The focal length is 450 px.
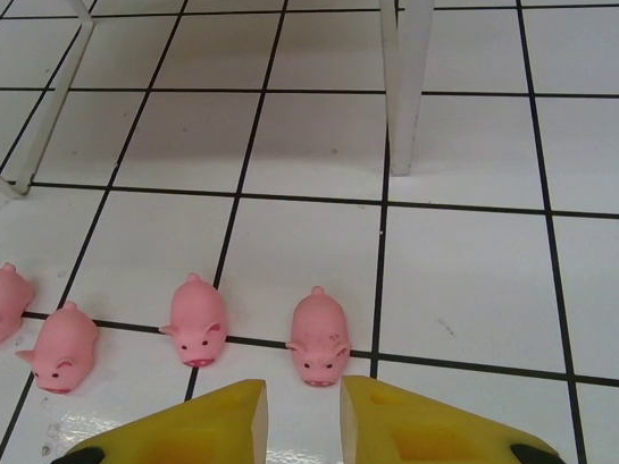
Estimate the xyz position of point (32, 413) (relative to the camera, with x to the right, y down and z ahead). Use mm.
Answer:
(-159, 104, 249)

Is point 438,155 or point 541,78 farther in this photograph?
point 541,78

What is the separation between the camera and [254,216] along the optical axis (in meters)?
0.301

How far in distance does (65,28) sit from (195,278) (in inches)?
13.07

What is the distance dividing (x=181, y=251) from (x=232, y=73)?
0.167 meters

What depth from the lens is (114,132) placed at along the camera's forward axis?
35.2 cm

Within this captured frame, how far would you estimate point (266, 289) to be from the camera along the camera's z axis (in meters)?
0.274

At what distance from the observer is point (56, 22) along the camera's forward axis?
43.6 centimetres

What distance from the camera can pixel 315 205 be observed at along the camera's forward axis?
300mm

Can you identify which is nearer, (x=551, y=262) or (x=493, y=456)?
(x=493, y=456)

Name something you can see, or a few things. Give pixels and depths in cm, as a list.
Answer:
- white shelf leg (407, 61): 22.1 cm

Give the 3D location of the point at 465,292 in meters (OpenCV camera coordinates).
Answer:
(0.090, 0.035, 0.262)

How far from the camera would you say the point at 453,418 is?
71 millimetres

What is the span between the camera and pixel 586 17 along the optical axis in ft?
1.192

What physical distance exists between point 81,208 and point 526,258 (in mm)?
300

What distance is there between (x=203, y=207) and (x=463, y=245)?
0.172 m

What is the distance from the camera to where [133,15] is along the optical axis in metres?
0.427

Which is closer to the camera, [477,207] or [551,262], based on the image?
[551,262]
